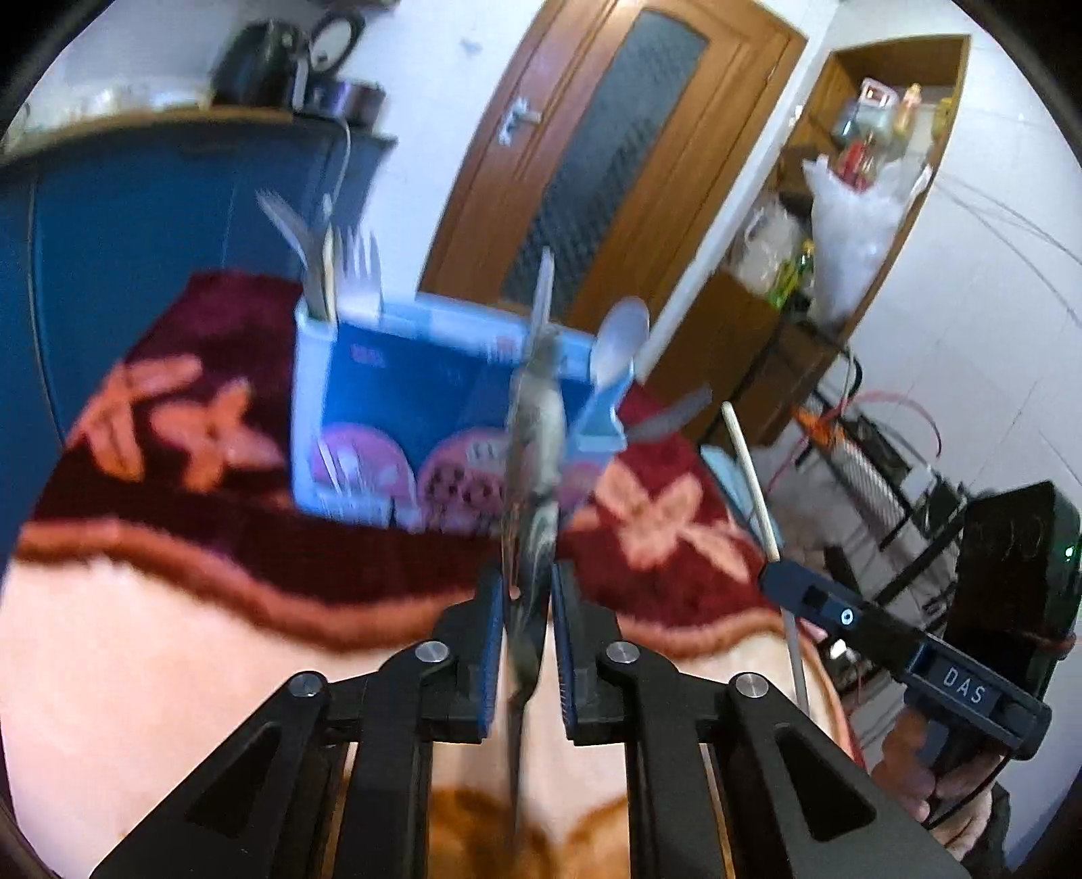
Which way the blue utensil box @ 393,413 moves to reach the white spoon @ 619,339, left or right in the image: right.
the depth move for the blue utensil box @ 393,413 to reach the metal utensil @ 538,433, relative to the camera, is closer
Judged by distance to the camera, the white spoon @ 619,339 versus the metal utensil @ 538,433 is farther.
